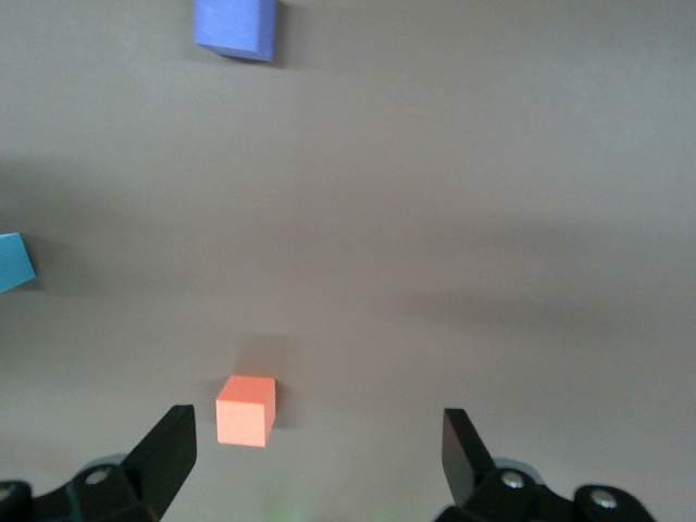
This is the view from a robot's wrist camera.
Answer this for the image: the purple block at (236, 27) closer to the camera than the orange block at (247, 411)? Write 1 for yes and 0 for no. 1
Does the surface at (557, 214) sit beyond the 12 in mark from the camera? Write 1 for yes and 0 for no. 1
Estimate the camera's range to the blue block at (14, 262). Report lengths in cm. 50.7 cm
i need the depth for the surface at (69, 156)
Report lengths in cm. 48.7 cm
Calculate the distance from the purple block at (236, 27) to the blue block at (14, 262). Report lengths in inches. 15.4 in
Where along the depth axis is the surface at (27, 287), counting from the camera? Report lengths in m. 0.541 m
